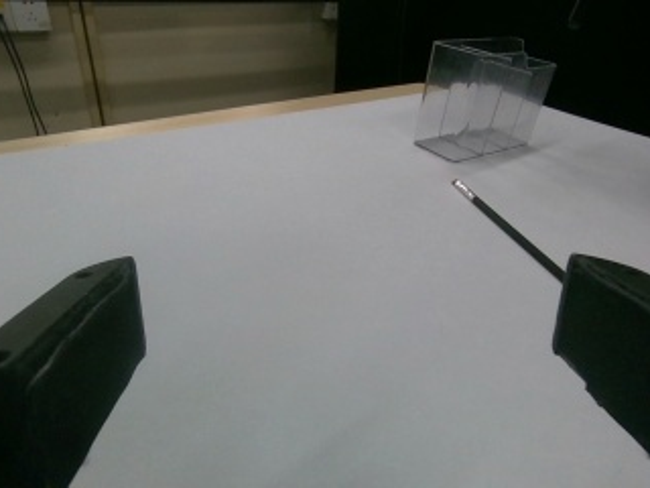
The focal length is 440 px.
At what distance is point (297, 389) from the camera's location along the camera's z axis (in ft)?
0.66

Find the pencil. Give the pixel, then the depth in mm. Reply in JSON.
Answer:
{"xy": [510, 230], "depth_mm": 332}

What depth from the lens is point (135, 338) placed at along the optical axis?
8.5 centimetres

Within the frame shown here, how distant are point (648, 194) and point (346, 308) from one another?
1.113 ft

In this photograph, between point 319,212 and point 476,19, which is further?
point 476,19

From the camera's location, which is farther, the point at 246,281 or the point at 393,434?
the point at 246,281

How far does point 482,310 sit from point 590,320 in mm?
183

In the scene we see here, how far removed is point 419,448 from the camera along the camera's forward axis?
18.5cm

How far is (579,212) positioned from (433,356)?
0.751ft

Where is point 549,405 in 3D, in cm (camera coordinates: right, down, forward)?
(10.5, 7.6, 21.0)

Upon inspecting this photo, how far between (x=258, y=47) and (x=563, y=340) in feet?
5.78

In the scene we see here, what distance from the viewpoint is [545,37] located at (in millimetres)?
1009

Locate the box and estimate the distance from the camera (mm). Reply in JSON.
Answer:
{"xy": [482, 96], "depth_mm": 406}

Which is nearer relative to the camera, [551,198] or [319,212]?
[319,212]

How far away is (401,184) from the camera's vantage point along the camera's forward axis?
0.39 meters

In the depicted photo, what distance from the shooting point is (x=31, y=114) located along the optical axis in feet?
4.12

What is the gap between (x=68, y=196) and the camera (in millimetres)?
318

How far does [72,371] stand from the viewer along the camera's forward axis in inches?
2.56

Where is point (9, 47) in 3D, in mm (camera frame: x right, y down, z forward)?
(-857, -532, 1149)
